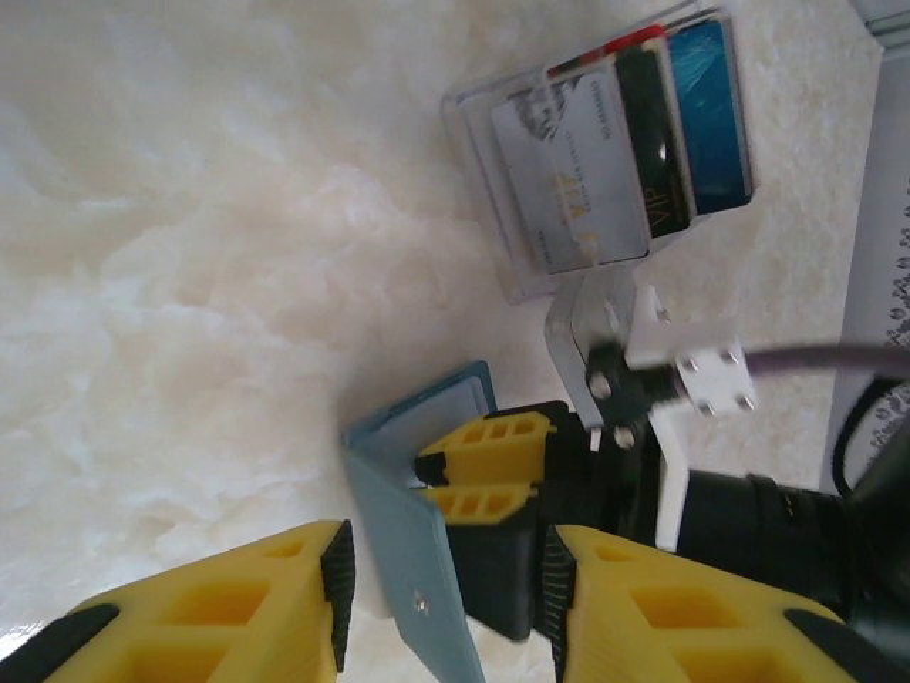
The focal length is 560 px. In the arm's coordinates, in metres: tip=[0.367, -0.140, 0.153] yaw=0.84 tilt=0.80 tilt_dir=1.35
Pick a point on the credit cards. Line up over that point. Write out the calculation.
Credit cards: at (626, 143)
Spot straight below the gripper: (191, 415)
Gap right in the picture ≈ 0.170 m
Gap up in the picture ≈ 0.110 m
Picture right, in the arm's axes = (cos(yaw), sin(yaw)) = (cos(0.84), sin(0.84)) = (0.667, 0.745)
Picture up, in the arm's axes = (-sin(yaw), cos(yaw)) = (-0.745, 0.667)
Move = gap right × picture right + gap up × picture up = 0.170 × (0.667, 0.745) + 0.110 × (-0.745, 0.667) = (0.031, 0.200) m
Goal = tip + move = (0.367, -0.140) + (0.031, 0.200) = (0.398, 0.060) m
Distance to move = √(0.031² + 0.200²) = 0.202 m
Lined up before moving (within 0.02 m)? 0.202 ≥ 0.02, so no
